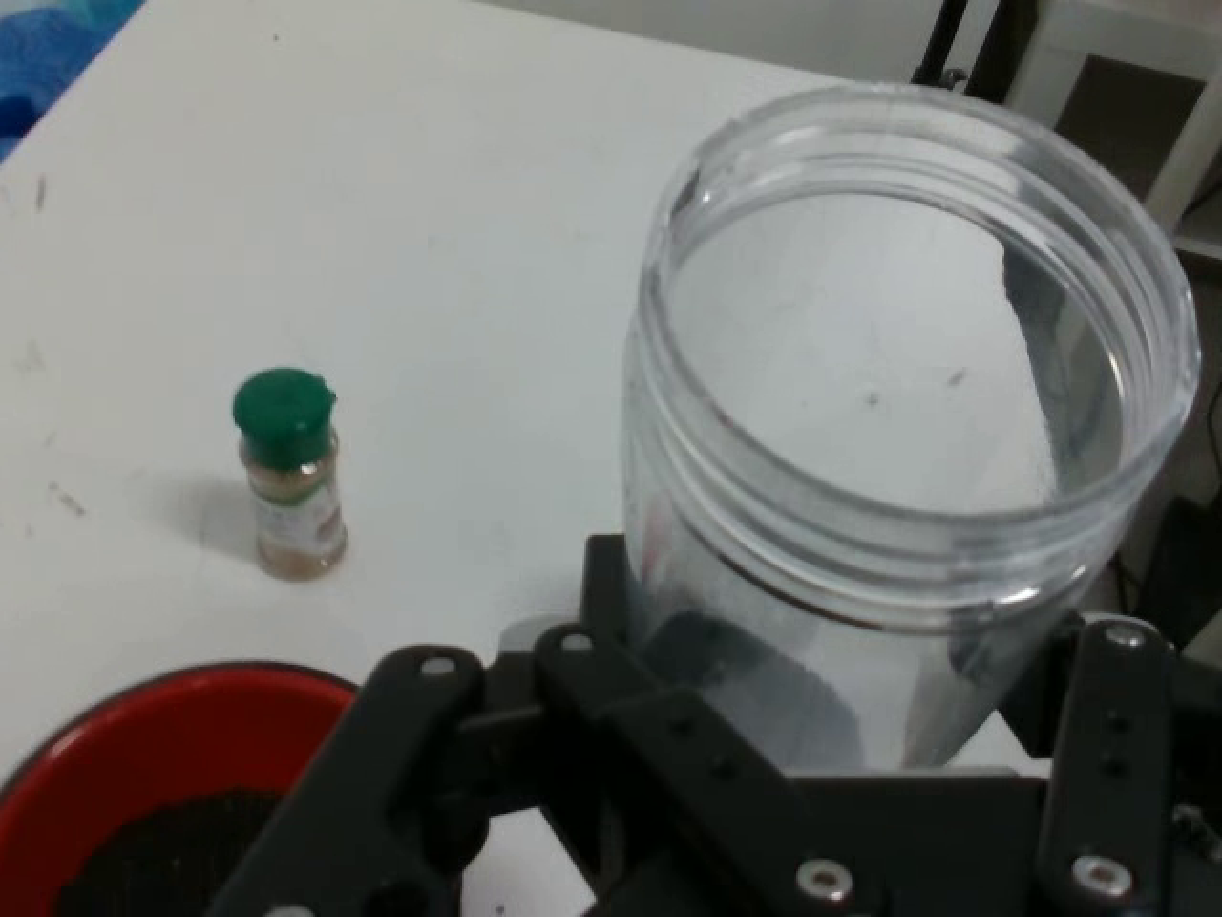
Determine the physical width of the green cap. Give it in inches.

1.4 inches

Where along the depth axis is the green cap, counting from the camera? Give it in inches.

17.4 inches

Now find how far the green cap located at (281, 405) is from the red bowl located at (193, 734). Give it in inches.

4.9 inches

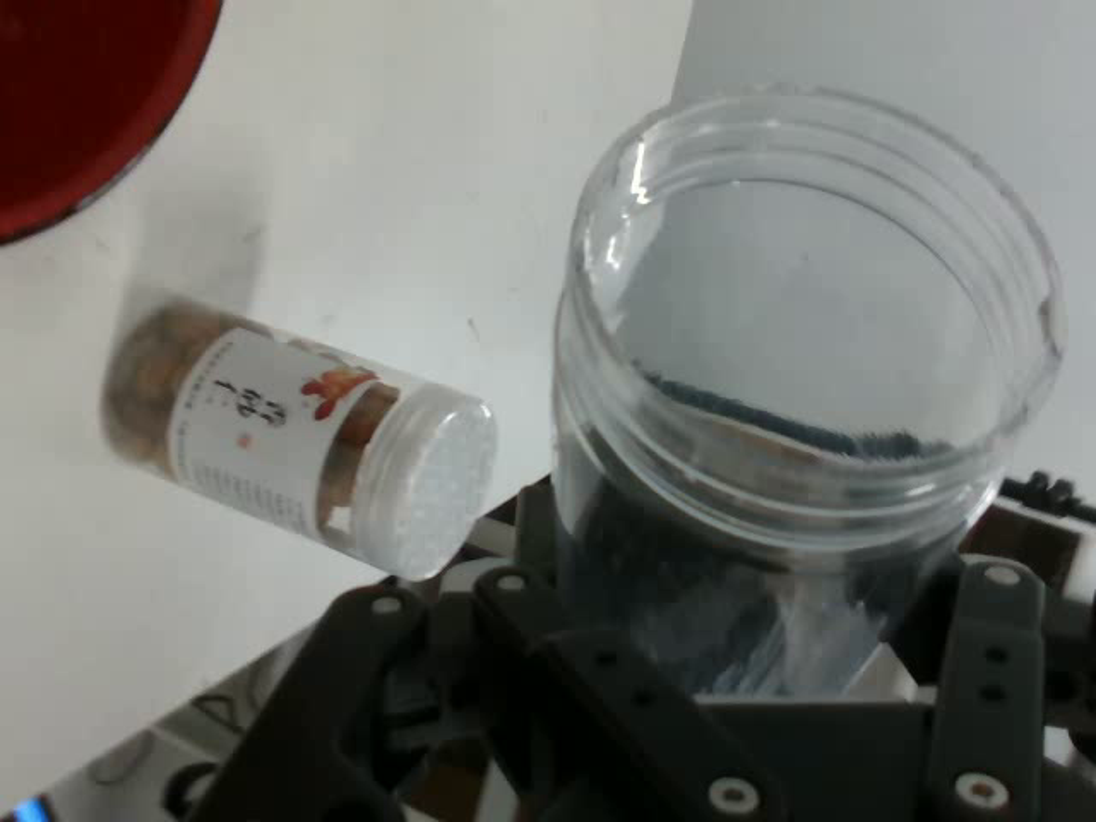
Determine the physical width of the jar located at (367, 458). Give it in inches.

2.4 inches

Where along the depth axis is the red bowl, counting from the camera? Give it in inches.

10.1 inches

Now find how far the red bowl located at (96, 72) is from the jar located at (367, 458). Give it in inches.

5.1 inches

